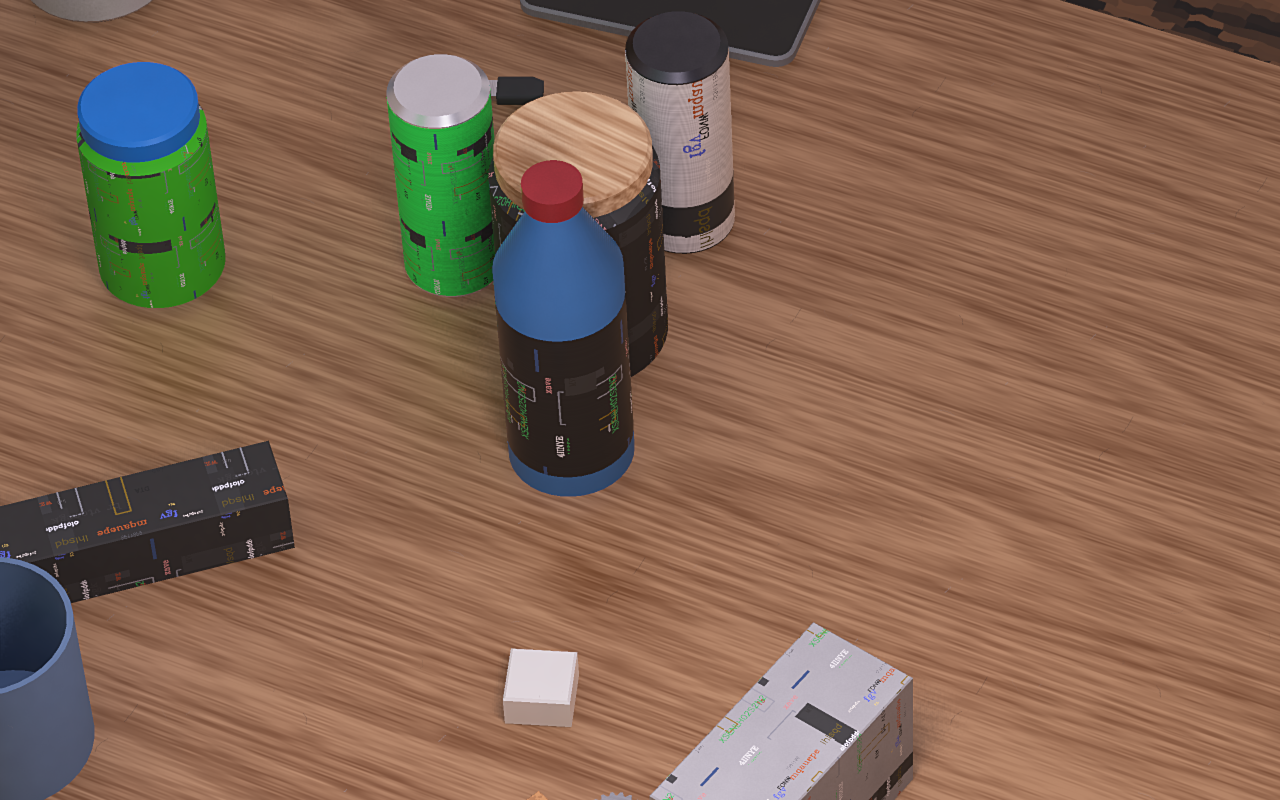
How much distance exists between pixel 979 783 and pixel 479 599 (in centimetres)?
27.3

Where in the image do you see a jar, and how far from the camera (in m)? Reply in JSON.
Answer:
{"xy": [150, 185], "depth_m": 2.660}

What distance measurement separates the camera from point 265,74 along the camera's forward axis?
9.351 ft

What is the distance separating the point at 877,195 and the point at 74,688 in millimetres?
543

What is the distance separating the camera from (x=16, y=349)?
272.0 centimetres

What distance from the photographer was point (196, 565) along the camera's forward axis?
8.558ft

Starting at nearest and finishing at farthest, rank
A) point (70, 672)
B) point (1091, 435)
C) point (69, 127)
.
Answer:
point (70, 672), point (1091, 435), point (69, 127)

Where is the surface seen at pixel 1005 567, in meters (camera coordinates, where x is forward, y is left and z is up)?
(2.595, -0.182, -0.084)

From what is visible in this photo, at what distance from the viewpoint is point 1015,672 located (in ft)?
8.37

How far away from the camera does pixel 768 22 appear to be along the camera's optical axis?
285.0 cm

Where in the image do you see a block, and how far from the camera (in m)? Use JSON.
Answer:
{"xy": [541, 687], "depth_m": 2.529}

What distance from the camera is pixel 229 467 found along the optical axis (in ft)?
8.55

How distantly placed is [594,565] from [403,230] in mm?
225

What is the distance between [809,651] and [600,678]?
139 mm

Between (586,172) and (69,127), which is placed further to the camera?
(69,127)

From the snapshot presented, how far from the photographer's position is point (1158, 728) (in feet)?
8.28

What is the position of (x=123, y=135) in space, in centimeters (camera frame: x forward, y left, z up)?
(264.5, 26.3, 13.5)

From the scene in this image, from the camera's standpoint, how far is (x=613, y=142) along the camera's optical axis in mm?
2606
